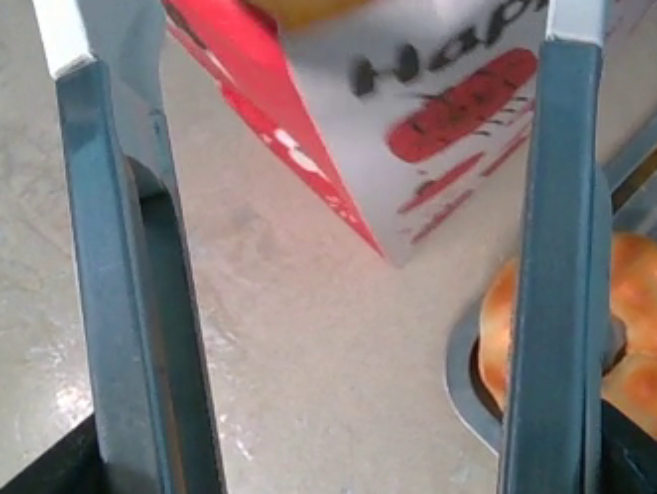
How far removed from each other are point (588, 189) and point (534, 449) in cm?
2.8

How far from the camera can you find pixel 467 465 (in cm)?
37.9

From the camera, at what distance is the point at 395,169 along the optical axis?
217mm

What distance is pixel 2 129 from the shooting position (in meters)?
0.43

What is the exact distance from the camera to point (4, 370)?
16.34 inches

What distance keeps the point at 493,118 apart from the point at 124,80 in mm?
153

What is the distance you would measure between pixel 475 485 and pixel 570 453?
0.32 meters

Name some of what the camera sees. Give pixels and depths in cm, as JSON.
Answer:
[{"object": "paper bag", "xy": [441, 82], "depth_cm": 16.8}]

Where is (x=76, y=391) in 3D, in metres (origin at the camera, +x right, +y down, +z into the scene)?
(-0.129, 0.074, 0.409)

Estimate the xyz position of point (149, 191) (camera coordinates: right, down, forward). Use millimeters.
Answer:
(-22, -7, 98)

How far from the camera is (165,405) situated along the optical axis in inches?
3.29

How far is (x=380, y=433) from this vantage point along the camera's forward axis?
386mm

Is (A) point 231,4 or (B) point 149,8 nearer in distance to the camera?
(B) point 149,8

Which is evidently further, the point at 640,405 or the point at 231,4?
the point at 640,405

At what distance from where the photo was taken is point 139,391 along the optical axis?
0.08 m

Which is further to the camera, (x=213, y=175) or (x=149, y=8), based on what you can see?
(x=213, y=175)

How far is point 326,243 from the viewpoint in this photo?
0.40 metres

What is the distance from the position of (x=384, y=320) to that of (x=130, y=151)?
306 millimetres
